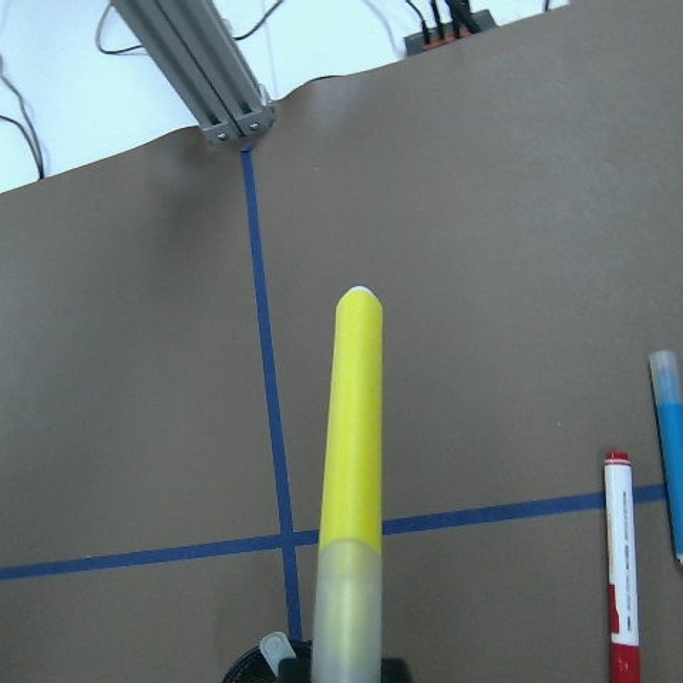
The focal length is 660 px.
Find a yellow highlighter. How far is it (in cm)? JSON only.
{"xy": [349, 572], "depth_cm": 14.6}
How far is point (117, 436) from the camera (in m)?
0.566
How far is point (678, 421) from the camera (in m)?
0.417
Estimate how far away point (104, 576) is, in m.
0.526
